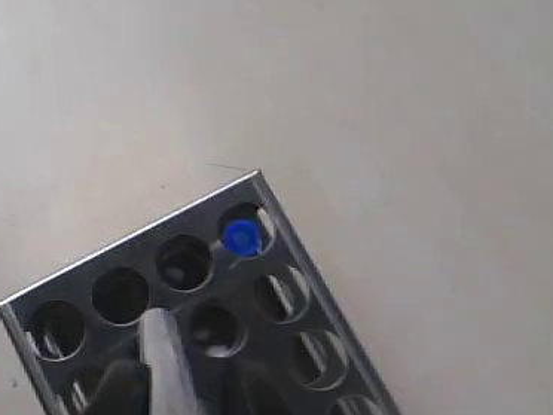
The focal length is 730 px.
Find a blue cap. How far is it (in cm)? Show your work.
Position in the image: (241, 234)
Edges: (222, 237), (260, 237)
Size in the image = 260 − 222 = 38 px
True size ≈ 1.4 cm
Distance from the camera = focal length × true size / size in the image = 730 × 1.4 / 38 = 26.9 cm
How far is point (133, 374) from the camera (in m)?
0.109
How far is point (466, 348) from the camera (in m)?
0.344
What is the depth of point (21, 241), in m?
0.353
